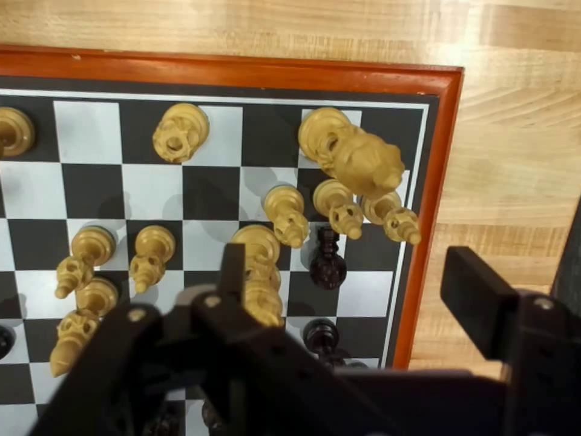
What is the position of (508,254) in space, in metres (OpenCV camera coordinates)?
(0.177, 0.030, 0.374)

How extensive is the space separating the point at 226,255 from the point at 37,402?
0.300 meters

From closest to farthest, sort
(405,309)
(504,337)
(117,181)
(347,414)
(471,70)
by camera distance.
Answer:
1. (347,414)
2. (504,337)
3. (117,181)
4. (471,70)
5. (405,309)

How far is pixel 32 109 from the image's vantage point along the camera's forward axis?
10.60 inches

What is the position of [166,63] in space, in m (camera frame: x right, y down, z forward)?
(-0.078, -0.097, 0.275)

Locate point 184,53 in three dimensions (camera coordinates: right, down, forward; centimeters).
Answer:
(-6.9, -10.7, 28.6)

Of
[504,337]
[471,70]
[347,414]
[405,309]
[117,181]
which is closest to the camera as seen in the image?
[347,414]

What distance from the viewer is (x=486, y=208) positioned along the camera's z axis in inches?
14.01

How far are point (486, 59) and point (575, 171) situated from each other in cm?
11.9

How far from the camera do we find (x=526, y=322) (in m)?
0.112

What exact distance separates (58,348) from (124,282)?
77 millimetres

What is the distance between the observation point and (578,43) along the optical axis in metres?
0.321

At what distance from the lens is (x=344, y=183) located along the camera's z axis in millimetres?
210

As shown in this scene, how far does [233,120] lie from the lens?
0.943ft

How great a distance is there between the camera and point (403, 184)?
0.317 metres

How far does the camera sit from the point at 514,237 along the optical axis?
0.369m

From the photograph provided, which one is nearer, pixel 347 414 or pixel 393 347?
pixel 347 414

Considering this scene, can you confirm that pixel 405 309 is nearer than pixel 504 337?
No

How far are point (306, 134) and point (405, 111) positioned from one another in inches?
2.74

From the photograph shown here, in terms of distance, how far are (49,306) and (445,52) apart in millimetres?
334

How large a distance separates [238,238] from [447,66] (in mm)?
183

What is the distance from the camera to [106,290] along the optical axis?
306mm
